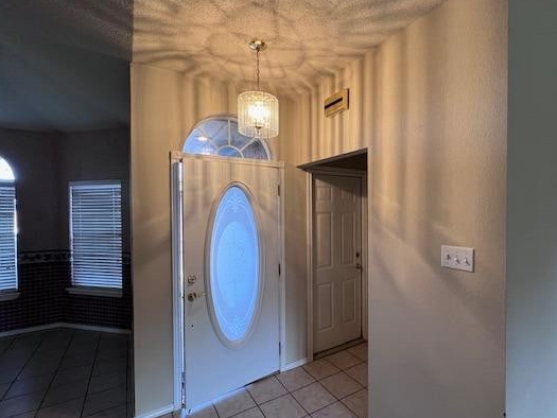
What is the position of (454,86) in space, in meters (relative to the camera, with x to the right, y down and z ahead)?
(0.89, -0.62, 1.37)

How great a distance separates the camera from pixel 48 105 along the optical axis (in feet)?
10.3

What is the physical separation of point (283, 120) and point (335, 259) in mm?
1550

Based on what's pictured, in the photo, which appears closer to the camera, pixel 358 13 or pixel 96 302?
pixel 358 13

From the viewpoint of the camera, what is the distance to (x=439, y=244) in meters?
1.44

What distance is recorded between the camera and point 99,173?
12.6 feet

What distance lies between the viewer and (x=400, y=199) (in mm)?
1660

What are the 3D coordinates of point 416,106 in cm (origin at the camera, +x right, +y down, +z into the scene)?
(79, -58, 156)

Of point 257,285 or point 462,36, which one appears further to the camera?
point 257,285

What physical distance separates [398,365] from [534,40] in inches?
73.8

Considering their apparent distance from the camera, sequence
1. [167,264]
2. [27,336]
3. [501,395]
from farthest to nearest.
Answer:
[27,336] → [167,264] → [501,395]

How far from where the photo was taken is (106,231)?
3.83 m

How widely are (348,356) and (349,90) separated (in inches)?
100

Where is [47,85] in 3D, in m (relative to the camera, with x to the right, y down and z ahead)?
(-2.05, -1.10, 2.67)

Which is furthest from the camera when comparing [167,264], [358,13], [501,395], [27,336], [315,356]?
[27,336]

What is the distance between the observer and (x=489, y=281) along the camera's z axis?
4.01ft

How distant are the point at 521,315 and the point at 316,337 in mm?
2029

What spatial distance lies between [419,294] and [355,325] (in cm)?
188

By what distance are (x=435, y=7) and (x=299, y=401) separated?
2790mm

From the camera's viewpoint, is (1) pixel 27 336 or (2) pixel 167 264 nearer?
(2) pixel 167 264

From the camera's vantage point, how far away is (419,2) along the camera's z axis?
145 cm

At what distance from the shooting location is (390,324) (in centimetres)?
171

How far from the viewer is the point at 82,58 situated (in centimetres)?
218
